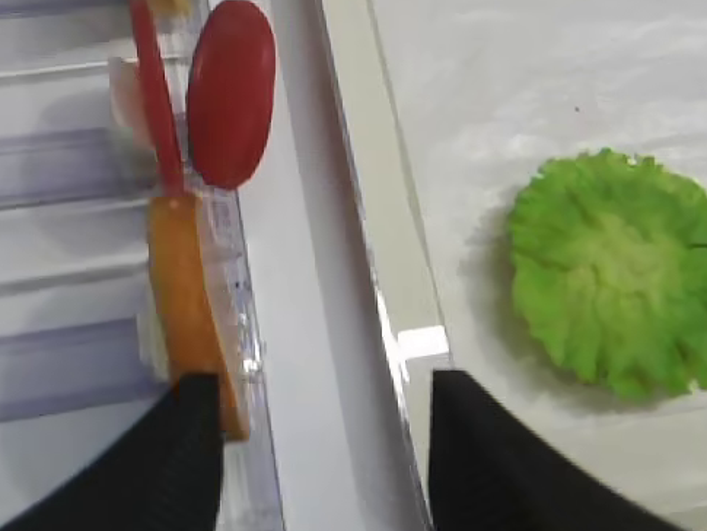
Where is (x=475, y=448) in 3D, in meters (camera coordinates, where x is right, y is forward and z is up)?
(0.015, 0.092, -0.023)

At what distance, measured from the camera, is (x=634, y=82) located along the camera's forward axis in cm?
38.9

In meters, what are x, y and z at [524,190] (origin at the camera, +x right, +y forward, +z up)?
(0.080, 0.339, 0.035)

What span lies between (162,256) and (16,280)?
125 mm

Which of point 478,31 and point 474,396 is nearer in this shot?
point 474,396

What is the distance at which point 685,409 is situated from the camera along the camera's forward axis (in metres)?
0.335

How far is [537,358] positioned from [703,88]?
18.0cm

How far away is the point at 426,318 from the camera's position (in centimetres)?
33.4

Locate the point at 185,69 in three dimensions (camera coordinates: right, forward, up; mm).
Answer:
(-87, 365, 101)

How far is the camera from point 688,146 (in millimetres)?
379

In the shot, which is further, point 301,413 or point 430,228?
point 430,228

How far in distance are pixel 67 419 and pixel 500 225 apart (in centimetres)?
21.9

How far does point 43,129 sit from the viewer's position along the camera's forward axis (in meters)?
0.346

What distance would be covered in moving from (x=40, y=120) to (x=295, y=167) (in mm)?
128

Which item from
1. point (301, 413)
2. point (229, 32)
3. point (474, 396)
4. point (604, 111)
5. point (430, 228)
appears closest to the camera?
point (474, 396)

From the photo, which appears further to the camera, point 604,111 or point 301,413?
point 604,111

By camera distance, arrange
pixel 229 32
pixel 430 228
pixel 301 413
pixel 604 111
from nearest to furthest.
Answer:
1. pixel 229 32
2. pixel 301 413
3. pixel 430 228
4. pixel 604 111

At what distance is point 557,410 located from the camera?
0.328 metres

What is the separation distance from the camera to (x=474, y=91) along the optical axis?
377 millimetres

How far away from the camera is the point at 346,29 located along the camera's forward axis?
1.238 feet

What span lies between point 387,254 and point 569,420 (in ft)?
0.363

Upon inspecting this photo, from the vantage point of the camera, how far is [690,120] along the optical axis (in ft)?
1.261

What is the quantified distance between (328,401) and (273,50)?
15.4 centimetres
